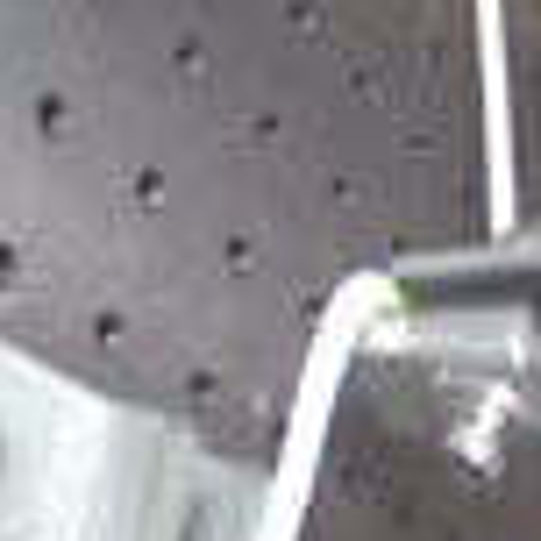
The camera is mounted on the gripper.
> Tell me how far into the scene pixel (x=110, y=252) sits, measured from the camera.
~144 millimeters
> Tell me how far into the scene pixel (x=274, y=466) sits, measured from the camera.
~168 millimeters
> Tell me how far into the scene pixel (x=459, y=138) sits, measured from the camera.
~217 millimeters
> Tell me how far into the scene pixel (x=302, y=60) sits, measured from the camera.
~178 millimeters
> Tell me how far into the scene pixel (x=124, y=302) sits, measured from the camera.
~146 millimeters
> Tell me how far into the scene pixel (x=238, y=60) sits, measured from the camera.
~166 millimeters
